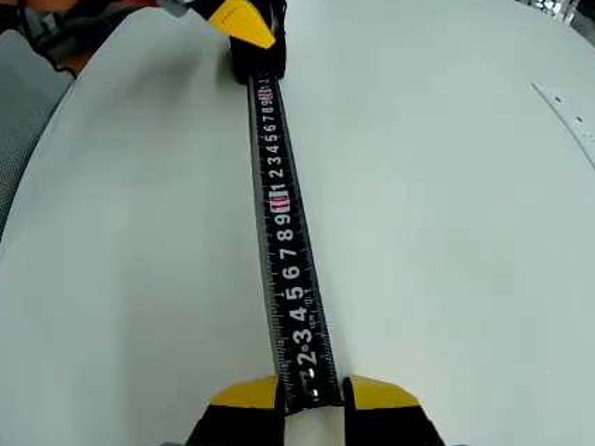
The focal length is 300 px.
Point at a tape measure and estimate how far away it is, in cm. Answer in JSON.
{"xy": [298, 327], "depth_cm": 11.9}
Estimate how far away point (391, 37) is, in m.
0.265
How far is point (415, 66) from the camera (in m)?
0.237
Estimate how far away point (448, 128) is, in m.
0.198
